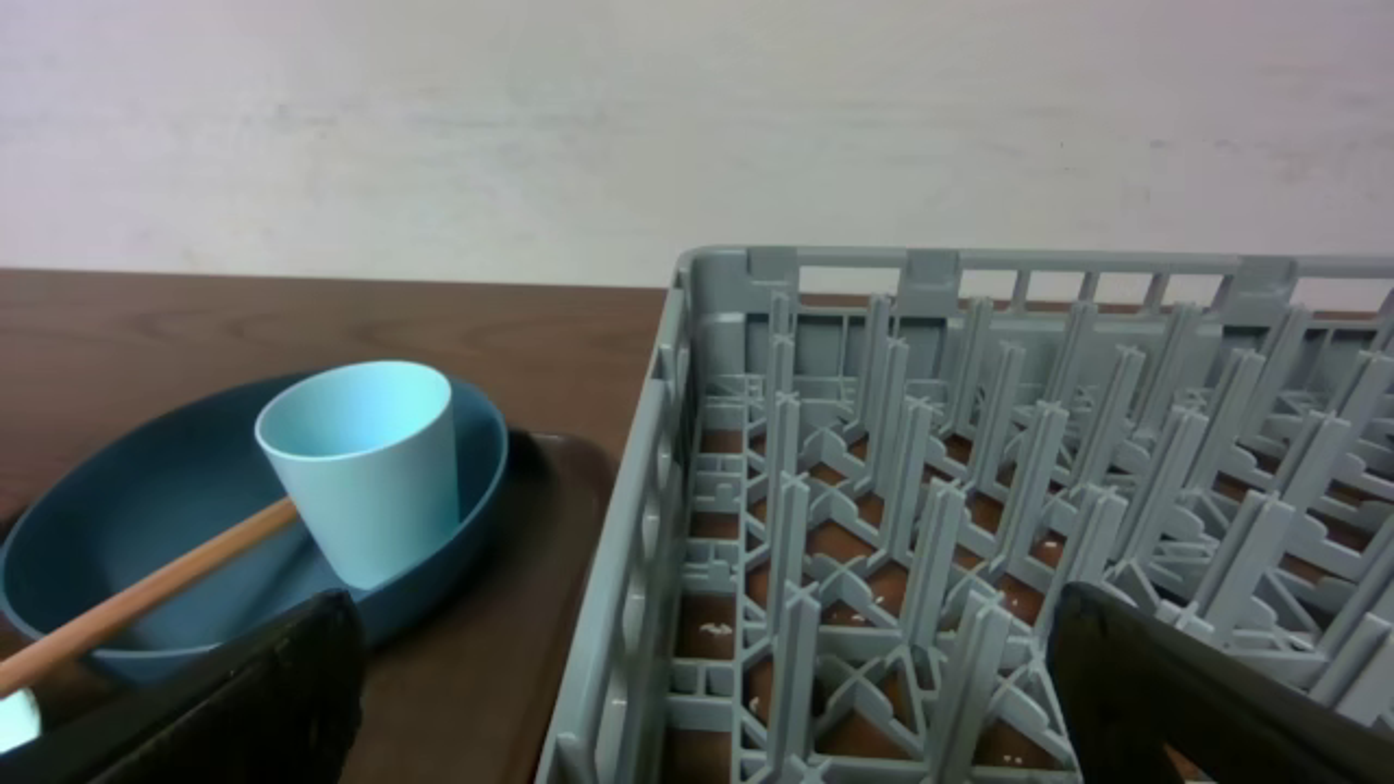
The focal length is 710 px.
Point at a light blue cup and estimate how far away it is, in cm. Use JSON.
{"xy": [356, 432], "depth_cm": 31.0}
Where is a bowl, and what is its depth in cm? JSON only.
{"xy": [170, 486], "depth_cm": 33.9}
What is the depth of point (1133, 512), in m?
0.297
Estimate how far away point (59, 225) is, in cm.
65.3
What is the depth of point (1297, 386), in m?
0.384
